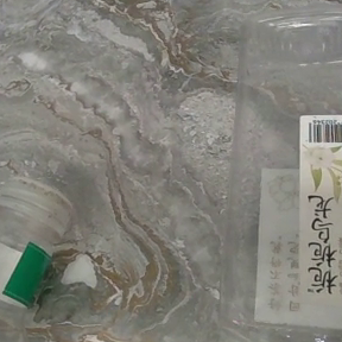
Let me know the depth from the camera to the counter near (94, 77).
325mm
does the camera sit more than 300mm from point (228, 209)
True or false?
False
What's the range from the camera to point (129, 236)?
259mm
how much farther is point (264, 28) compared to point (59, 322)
46mm
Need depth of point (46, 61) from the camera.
348mm
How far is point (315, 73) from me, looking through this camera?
272mm
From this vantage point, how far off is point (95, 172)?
286mm
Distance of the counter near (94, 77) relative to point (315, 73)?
150mm
